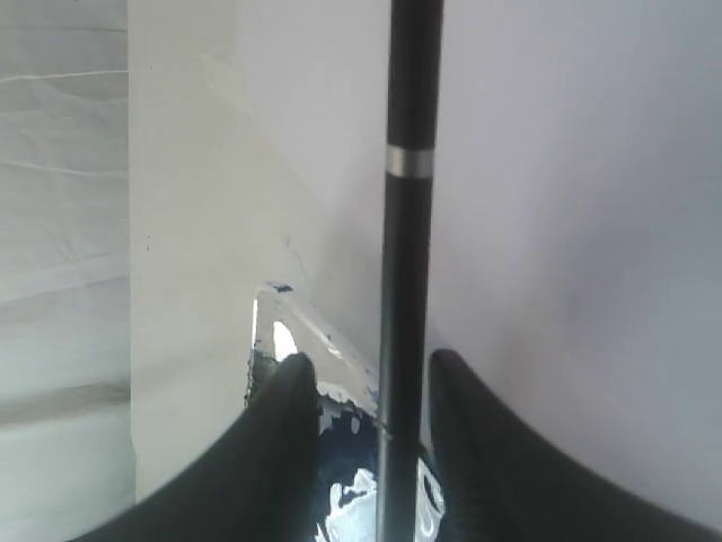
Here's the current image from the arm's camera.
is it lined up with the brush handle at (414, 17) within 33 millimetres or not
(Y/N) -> N
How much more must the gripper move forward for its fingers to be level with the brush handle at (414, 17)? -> 0.9 centimetres along the approach axis.
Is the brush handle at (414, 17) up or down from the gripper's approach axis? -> It's up in the gripper's frame.
